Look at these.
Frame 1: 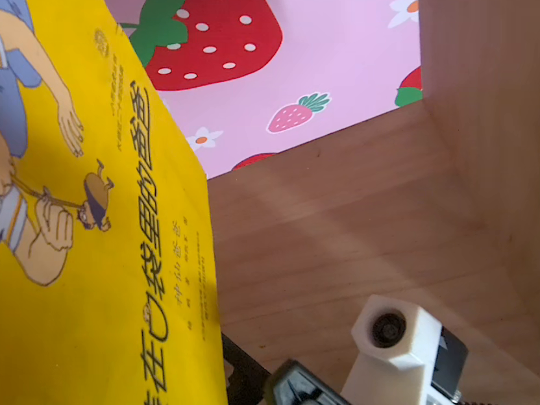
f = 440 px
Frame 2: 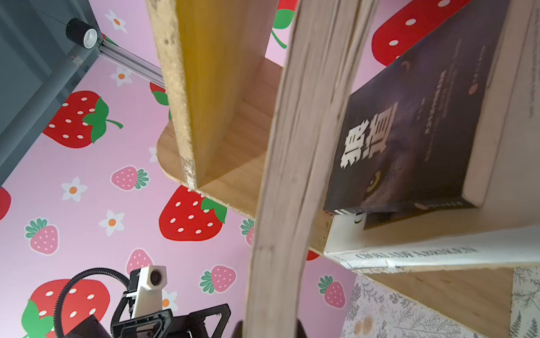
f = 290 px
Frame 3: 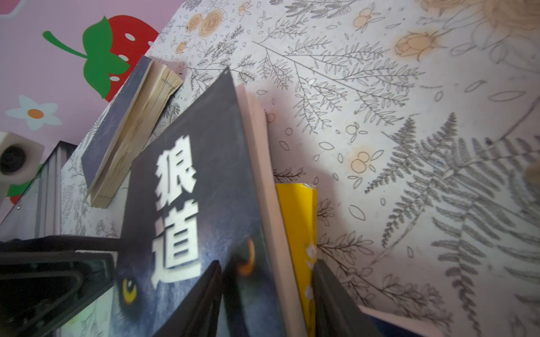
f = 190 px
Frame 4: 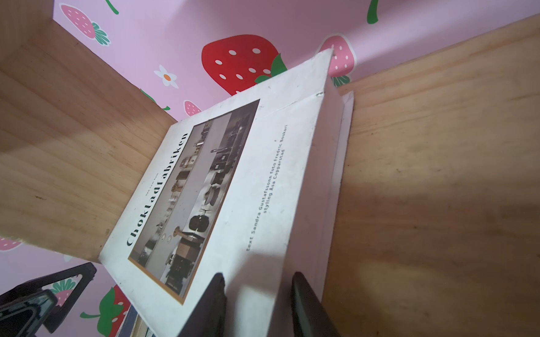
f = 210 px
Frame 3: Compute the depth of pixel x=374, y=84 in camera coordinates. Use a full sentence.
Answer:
Relative to the camera, pixel x=374, y=84 sits at a depth of 129 mm.
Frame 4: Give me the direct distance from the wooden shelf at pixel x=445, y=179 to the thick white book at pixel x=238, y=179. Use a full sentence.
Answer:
The estimated distance from the thick white book at pixel x=238, y=179 to the wooden shelf at pixel x=445, y=179 is 110 mm.
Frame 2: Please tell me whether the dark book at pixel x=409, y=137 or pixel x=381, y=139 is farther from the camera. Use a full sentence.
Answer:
Between the dark book at pixel x=409, y=137 and pixel x=381, y=139, the one lying at greater depth is pixel x=381, y=139.
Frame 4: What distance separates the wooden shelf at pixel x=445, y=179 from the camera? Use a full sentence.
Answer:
The distance between the lens and the wooden shelf at pixel x=445, y=179 is 104 mm.
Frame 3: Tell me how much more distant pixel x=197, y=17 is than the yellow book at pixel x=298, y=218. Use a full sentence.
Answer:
With the yellow book at pixel x=298, y=218 set to zero depth, pixel x=197, y=17 sits at 169 mm.
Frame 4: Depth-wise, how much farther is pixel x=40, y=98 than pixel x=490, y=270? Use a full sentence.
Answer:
The depth of pixel x=40, y=98 exceeds that of pixel x=490, y=270 by 121 mm.
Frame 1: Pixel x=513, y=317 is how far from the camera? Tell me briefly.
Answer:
Pixel x=513, y=317 lies at roughly 329 mm from the camera.
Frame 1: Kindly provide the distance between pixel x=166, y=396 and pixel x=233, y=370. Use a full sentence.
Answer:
A straight line from pixel x=166, y=396 to pixel x=233, y=370 would be 136 mm long.
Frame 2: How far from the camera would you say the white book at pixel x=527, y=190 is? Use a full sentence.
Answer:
From where the picture was taken, the white book at pixel x=527, y=190 is about 124 mm away.
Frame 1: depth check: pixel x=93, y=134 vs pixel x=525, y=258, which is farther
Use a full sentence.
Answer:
Of pixel x=93, y=134 and pixel x=525, y=258, the more remote from the camera is pixel x=525, y=258.
